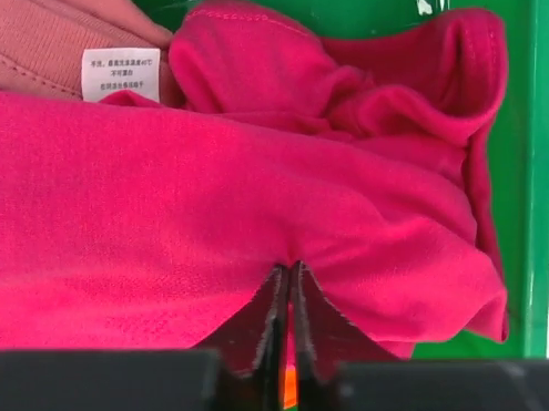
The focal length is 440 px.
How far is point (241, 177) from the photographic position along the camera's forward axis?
14.6 cm

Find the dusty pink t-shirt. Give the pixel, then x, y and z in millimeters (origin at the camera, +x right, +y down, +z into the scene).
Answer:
(10, 20), at (-90, -63, 153)

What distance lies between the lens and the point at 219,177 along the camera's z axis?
0.15 meters

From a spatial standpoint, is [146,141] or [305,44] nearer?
[146,141]

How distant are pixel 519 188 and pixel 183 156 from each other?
0.410 ft

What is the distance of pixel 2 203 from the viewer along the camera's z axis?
140 mm

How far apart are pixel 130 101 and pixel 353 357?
0.12m

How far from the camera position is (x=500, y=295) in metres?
0.16

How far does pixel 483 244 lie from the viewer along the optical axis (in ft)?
0.56

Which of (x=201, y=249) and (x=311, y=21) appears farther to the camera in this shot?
(x=311, y=21)

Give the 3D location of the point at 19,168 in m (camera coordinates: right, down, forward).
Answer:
(-0.081, -0.012, 0.141)

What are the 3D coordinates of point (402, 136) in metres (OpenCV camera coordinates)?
(0.048, -0.026, 0.163)

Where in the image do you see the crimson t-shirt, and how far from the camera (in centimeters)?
(155, 209), 14.4 centimeters

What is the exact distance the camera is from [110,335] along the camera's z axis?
15.4cm

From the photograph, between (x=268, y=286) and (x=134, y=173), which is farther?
(x=134, y=173)

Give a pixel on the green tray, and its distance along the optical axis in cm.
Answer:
(537, 120), 14.9 cm

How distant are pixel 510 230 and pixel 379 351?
12.0cm

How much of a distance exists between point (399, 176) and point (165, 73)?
0.10m

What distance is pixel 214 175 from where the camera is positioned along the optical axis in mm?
146

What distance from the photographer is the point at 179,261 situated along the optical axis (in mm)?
144
